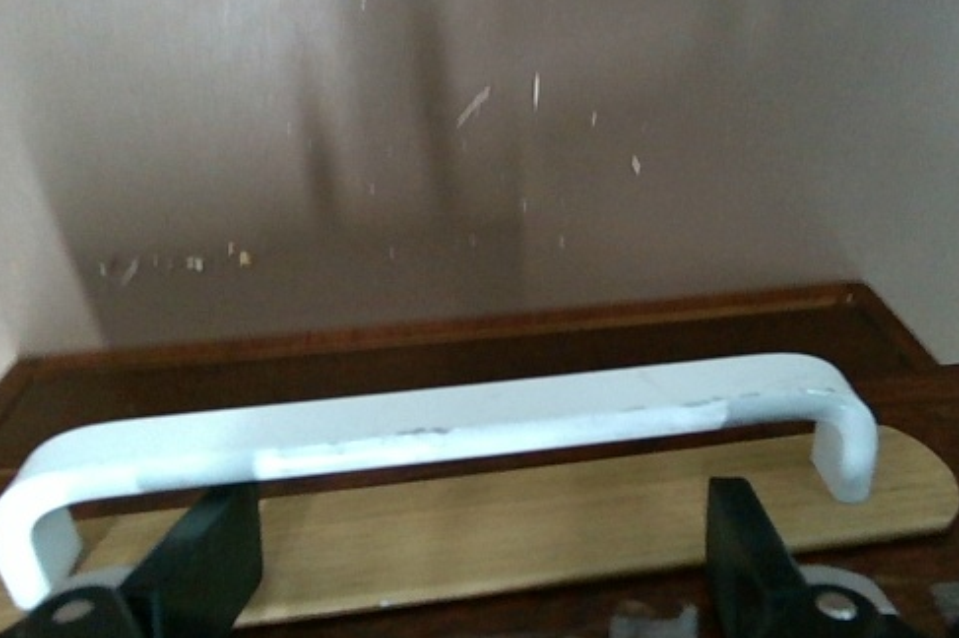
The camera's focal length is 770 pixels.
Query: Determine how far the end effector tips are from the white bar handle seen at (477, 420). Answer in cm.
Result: approximately 3.7cm
